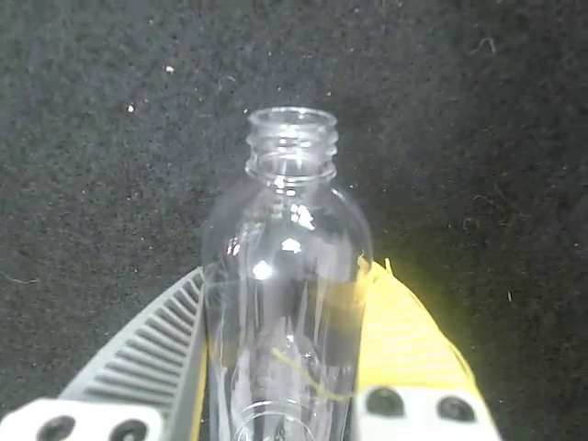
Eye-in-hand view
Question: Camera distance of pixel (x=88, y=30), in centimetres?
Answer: approximately 11.2 cm

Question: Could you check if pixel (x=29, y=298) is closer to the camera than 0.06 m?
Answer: no

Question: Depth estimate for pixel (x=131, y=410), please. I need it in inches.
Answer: approximately 2.9 in

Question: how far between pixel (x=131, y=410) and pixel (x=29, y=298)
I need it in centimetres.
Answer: approximately 8.8 cm

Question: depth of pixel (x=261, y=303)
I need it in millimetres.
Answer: approximately 100 mm

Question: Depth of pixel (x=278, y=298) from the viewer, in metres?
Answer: approximately 0.100 m

